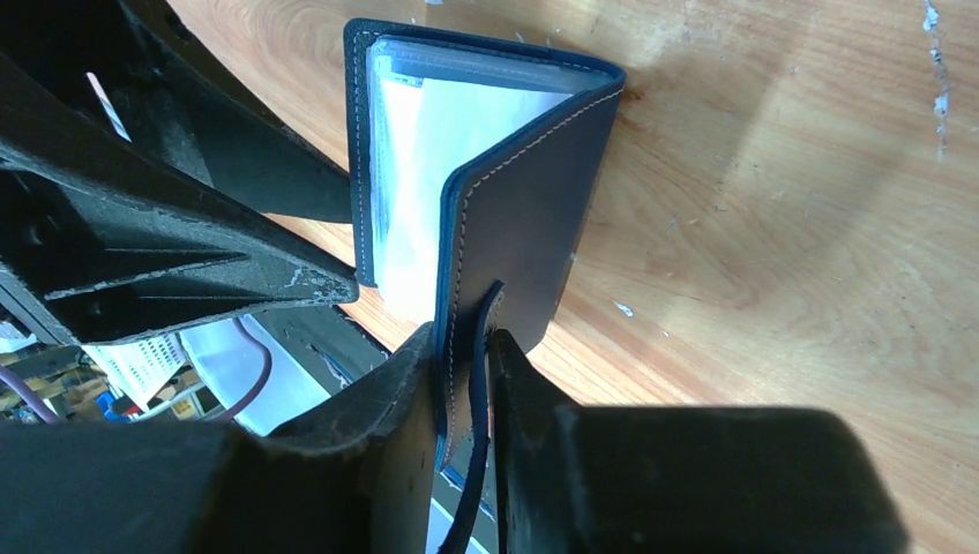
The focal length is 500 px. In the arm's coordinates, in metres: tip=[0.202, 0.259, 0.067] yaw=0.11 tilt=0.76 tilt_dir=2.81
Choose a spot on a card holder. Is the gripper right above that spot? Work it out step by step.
Card holder: at (480, 114)
Spot straight below the gripper: (535, 283)
Offset right in the picture ≈ -0.010 m
Offset up in the picture ≈ 0.059 m
Picture right, in the arm's axes = (cos(yaw), sin(yaw)) = (cos(0.11), sin(0.11)) = (0.994, 0.110)
Picture up, in the arm's axes = (-sin(yaw), cos(yaw)) = (-0.110, 0.994)
Move = offset right * picture right + offset up * picture up = -0.010 * (0.994, 0.110) + 0.059 * (-0.110, 0.994) = (-0.016, 0.058) m
New position = tip + move = (0.202, 0.259) + (-0.016, 0.058) = (0.186, 0.317) m
Length of the move = sqrt((-0.016)^2 + 0.058^2) = 0.060 m
Lined up (within 0.02 m)? 0.060 >= 0.02, so no
